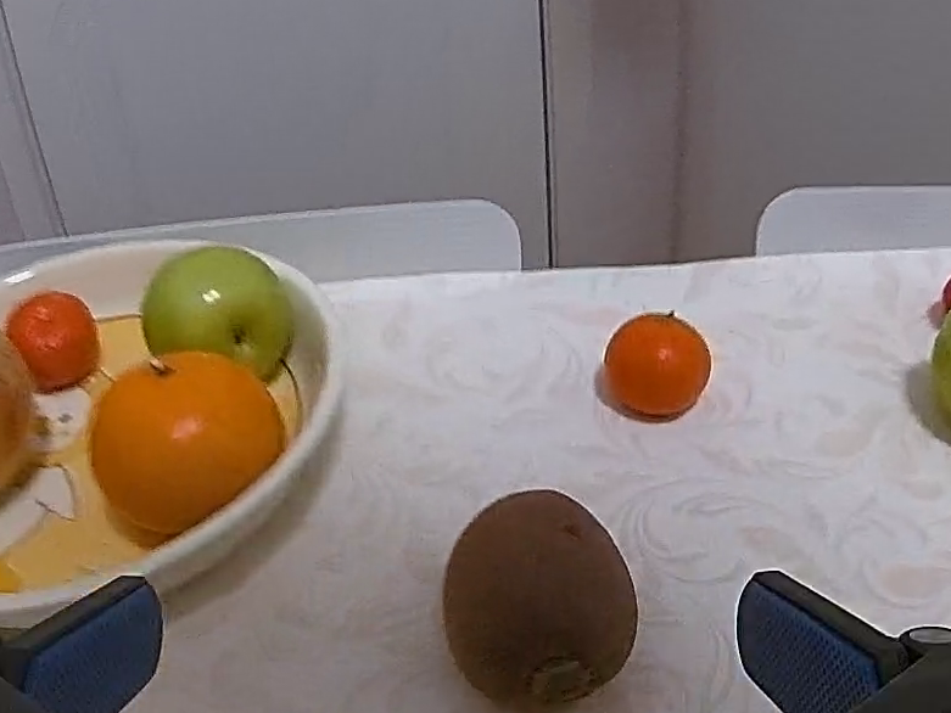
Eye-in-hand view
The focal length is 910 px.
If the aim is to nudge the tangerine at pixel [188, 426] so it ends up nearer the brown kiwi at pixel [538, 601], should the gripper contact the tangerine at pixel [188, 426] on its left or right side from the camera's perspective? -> left
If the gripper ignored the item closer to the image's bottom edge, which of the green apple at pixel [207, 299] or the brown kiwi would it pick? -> the green apple
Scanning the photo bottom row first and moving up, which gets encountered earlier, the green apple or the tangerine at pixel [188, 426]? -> the tangerine
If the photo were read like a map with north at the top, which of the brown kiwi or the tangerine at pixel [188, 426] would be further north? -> the tangerine
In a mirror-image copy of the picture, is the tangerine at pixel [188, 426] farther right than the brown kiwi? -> yes
